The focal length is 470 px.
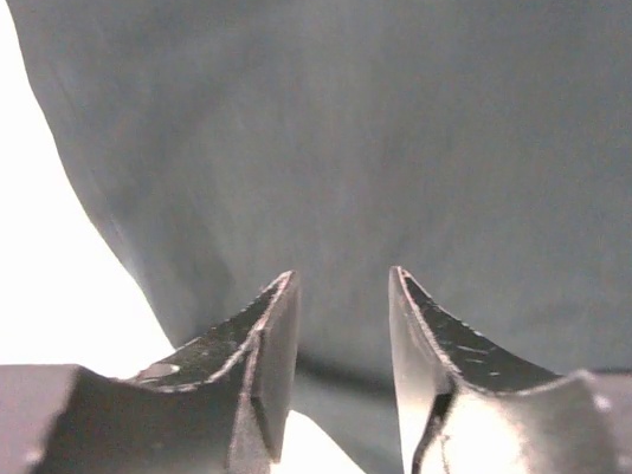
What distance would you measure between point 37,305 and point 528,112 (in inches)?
13.12

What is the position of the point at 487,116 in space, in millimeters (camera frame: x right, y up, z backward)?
(97, 68, -254)

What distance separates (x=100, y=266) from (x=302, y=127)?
0.160 metres

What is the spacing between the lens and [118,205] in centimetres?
29.4

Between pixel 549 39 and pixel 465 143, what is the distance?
0.070 metres

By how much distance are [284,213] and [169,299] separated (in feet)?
0.319

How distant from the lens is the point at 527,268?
278 mm

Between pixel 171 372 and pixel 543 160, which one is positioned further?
pixel 543 160

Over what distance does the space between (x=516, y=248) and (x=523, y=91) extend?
9.2cm

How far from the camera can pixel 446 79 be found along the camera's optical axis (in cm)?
25.1

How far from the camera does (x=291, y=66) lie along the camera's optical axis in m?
0.259

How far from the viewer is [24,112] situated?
0.283 m

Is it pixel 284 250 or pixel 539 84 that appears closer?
pixel 539 84

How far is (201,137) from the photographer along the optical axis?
0.276 meters

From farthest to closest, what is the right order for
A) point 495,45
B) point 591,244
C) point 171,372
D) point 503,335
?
point 503,335 > point 591,244 > point 495,45 > point 171,372

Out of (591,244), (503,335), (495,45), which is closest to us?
(495,45)

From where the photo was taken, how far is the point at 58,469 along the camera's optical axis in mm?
33

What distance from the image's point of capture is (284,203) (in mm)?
282

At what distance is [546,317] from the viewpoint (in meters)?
0.286

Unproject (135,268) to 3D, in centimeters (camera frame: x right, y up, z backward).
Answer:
(-11.5, -2.0, -30.6)

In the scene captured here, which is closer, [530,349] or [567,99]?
[567,99]

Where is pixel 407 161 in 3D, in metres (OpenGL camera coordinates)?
(0.054, 0.044, -0.267)
